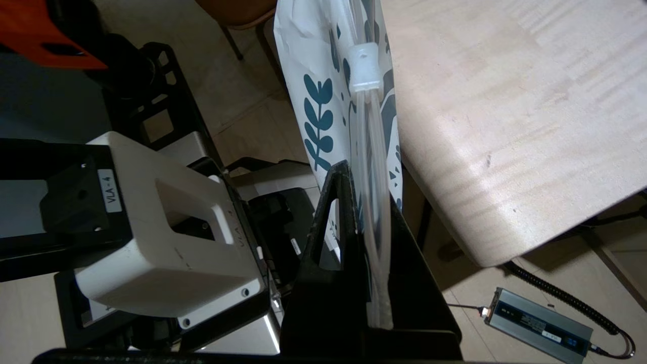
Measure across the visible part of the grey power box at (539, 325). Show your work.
Real span ≈ 10.7 cm
Edge pixels: (530, 345), (547, 308)
Apparent span = √((547 − 530)² + (345 − 308)²) = 41 px
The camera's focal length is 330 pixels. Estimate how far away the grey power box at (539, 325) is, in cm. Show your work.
Depth = focal length × real span ÷ apparent span = 330 × 10.7 ÷ 41 = 86.1 cm
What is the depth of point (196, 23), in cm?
148.0
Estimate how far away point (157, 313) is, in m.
0.386
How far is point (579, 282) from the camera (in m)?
0.881
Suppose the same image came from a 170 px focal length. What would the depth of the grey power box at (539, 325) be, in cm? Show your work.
Depth = focal length × real span ÷ apparent span = 170 × 10.7 ÷ 41 = 44.4 cm
